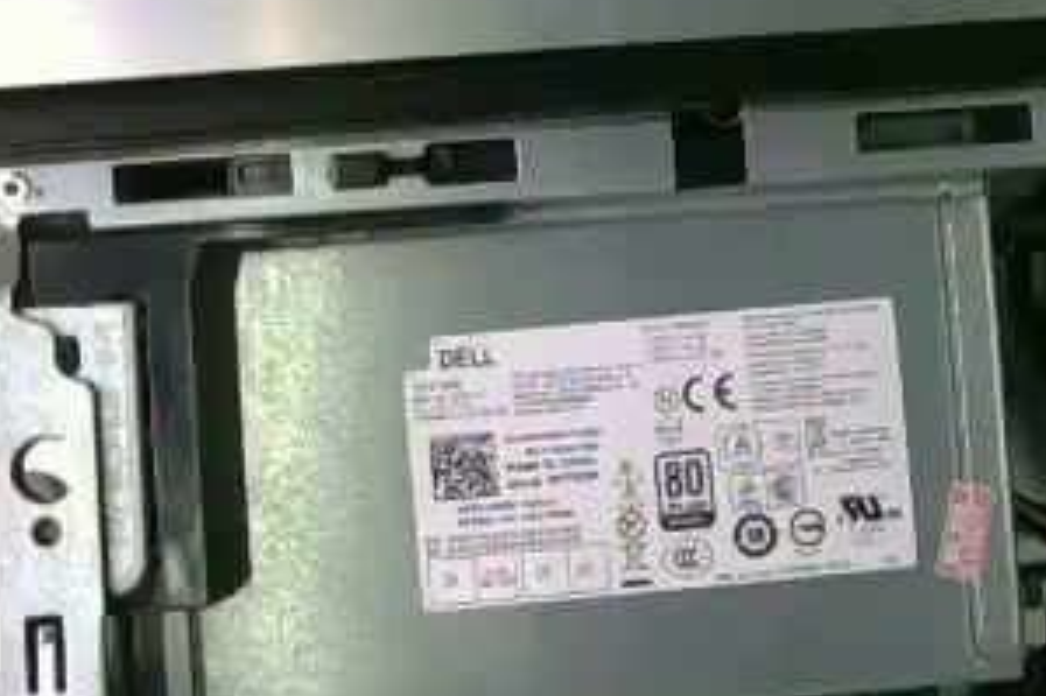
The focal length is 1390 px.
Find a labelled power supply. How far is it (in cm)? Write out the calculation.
Location: (585, 456)
Edge pixels: (245, 489), (1002, 430)
Apparent size = √((1002 − 245)² + (489 − 430)²) = 759 px
True size ≈ 11.8 cm
Distance from the camera = focal length × true size / apparent size = 1390 × 11.8 / 759 = 21.6 cm
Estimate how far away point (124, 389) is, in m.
0.20
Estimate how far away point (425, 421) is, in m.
0.21
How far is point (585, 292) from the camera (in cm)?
21.6
